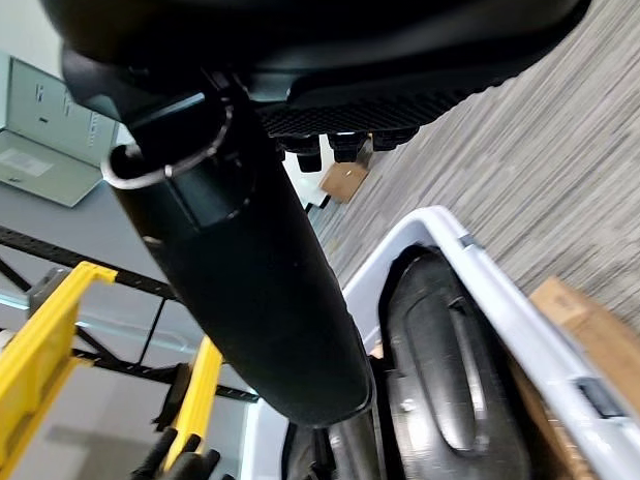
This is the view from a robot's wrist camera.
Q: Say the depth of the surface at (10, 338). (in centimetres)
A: 65.7 centimetres
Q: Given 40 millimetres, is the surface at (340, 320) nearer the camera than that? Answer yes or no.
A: no
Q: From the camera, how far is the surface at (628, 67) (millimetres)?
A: 746 millimetres
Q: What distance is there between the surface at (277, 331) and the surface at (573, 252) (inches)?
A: 33.3 inches
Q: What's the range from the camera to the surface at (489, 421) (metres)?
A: 0.250 metres
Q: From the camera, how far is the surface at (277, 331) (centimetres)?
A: 7.9 centimetres
